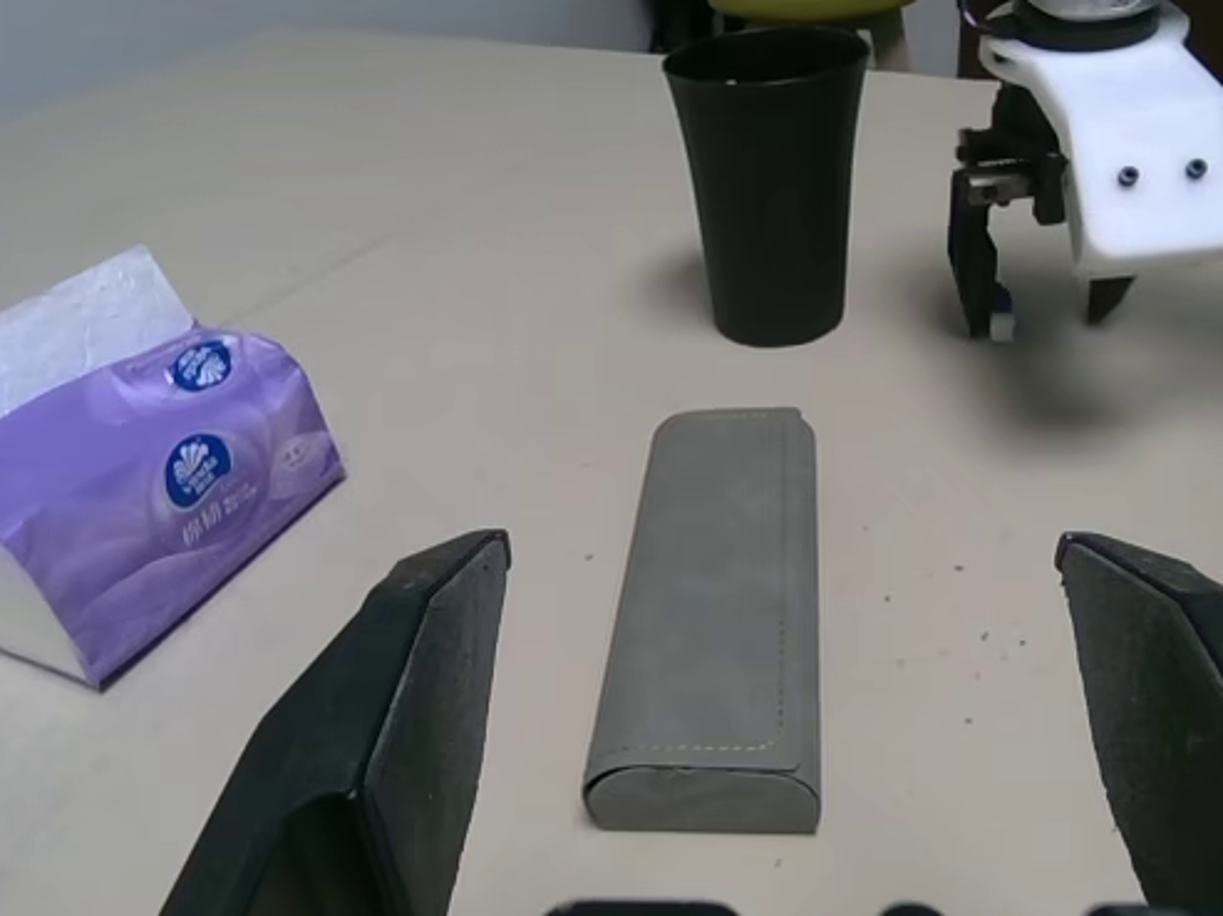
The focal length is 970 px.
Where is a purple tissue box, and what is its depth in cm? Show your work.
Location: (100, 510)
Endpoints: (43, 395), (190, 610)
Apparent span = √((190 − 43)² + (610 − 395)²) = 260 px
True span ≈ 8.0 cm
Distance from the camera = focal length × true span / apparent span = 970 × 8.0 / 260 = 29.8 cm
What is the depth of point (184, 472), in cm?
30.7
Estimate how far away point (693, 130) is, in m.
0.374
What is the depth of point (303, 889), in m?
0.076
